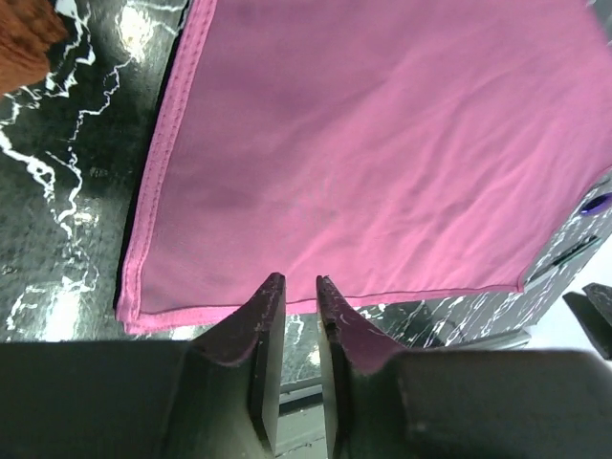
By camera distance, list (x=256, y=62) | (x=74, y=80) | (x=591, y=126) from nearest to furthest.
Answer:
(x=74, y=80), (x=256, y=62), (x=591, y=126)

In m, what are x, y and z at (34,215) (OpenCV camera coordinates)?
(-0.095, -0.006, 0.128)

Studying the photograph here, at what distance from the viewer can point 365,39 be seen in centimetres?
16.2

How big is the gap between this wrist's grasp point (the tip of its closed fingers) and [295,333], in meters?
0.125

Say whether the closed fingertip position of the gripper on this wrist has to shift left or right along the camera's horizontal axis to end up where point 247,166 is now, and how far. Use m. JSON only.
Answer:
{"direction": "left", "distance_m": 0.025}

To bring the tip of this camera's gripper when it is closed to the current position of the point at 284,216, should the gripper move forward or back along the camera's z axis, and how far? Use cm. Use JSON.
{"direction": "forward", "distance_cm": 4.5}

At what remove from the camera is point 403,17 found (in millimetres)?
167

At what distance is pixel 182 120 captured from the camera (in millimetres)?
138

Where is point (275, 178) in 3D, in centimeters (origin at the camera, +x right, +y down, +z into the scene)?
(-1.5, -2.6, 17.7)

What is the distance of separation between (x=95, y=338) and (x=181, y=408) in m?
0.167

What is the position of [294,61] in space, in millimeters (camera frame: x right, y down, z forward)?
(-5, -69, 150)

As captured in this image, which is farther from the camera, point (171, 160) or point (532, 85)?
point (532, 85)

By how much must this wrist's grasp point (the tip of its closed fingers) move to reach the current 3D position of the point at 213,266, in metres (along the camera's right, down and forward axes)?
(-0.045, -0.003, 0.037)

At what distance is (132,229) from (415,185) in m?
0.172

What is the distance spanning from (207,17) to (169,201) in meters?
0.070

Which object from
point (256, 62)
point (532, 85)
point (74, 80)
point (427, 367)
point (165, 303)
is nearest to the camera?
point (427, 367)

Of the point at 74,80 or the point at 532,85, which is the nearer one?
the point at 74,80

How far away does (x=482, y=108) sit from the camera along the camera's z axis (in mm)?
238

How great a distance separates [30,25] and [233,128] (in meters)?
0.077

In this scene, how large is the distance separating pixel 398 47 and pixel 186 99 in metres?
0.103

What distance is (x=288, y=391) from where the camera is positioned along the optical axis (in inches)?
12.17

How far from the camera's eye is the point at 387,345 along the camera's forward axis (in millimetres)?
78

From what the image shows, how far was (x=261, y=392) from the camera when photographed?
0.192 feet

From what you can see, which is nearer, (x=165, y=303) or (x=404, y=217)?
(x=165, y=303)

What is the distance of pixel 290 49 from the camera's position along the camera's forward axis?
146 mm

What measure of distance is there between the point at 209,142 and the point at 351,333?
10.0 centimetres

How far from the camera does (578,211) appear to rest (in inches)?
18.79
